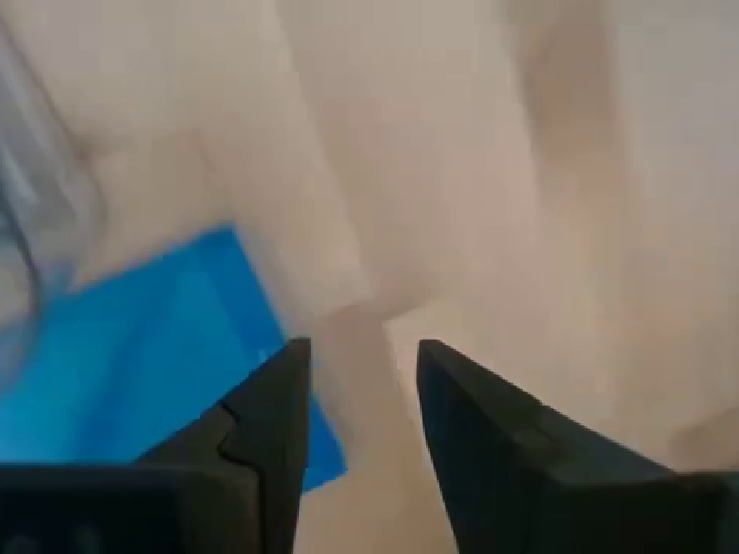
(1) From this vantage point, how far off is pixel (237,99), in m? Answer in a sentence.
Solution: The range from the camera to pixel (237,99) is 0.198 m.
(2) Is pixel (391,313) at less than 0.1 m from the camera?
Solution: Nope.
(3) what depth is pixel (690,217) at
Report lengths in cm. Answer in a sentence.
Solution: In camera coordinates, pixel (690,217) has a depth of 27.0 cm.
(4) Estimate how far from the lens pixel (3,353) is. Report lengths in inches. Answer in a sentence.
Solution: In camera coordinates, pixel (3,353) has a depth of 7.7 in.
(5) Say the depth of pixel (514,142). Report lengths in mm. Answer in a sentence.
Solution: Relative to the camera, pixel (514,142) sits at a depth of 234 mm.
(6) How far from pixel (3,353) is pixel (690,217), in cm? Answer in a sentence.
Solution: The Euclidean distance from pixel (690,217) to pixel (3,353) measures 33.6 cm.
